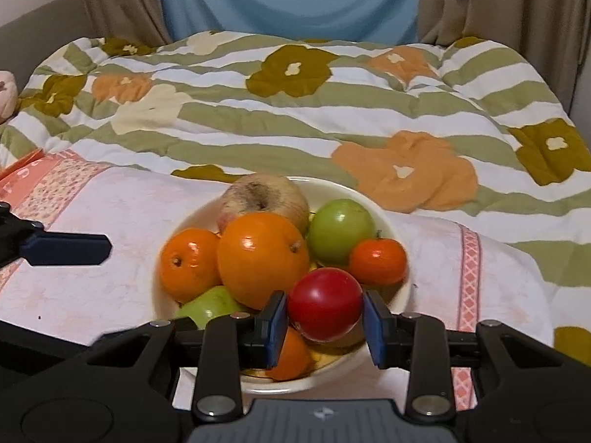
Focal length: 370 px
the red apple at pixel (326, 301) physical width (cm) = 2.9
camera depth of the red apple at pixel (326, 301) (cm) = 13.2
